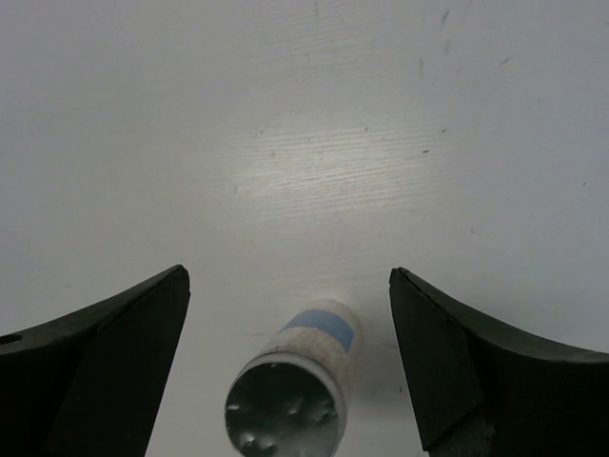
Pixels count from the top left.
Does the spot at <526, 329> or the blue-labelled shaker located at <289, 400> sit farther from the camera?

spot at <526, 329>

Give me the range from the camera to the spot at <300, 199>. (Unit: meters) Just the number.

0.321

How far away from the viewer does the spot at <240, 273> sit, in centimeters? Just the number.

33.1

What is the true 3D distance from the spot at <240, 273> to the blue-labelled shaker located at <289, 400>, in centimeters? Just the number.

17.3

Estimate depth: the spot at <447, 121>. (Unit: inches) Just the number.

11.8

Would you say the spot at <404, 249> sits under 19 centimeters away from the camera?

nope

